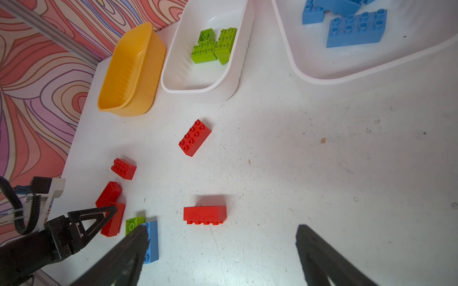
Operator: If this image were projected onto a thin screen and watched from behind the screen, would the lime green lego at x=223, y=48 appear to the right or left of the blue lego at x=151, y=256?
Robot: Left
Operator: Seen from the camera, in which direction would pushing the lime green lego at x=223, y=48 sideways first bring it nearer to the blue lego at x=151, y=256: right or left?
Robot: Left
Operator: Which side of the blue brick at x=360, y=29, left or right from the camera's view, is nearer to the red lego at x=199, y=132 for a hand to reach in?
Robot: Left
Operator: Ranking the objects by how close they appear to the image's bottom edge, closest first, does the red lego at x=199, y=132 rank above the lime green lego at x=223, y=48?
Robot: Yes
